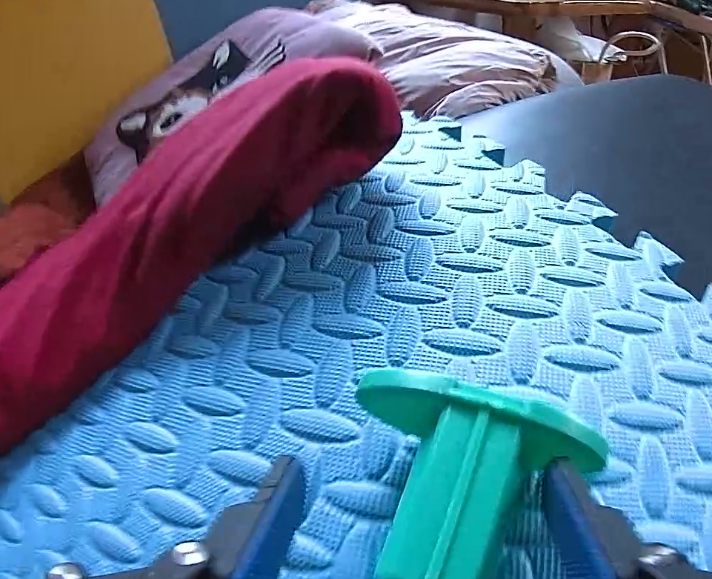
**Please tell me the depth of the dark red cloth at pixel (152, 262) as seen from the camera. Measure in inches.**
7.9 inches

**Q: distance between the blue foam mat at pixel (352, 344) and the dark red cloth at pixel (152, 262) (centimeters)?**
10.4 centimeters

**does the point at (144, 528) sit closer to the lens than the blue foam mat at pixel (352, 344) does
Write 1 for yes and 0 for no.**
1

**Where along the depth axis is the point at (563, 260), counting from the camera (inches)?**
7.8 inches

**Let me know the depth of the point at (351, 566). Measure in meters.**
0.120 meters

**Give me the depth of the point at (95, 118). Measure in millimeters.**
645 millimeters

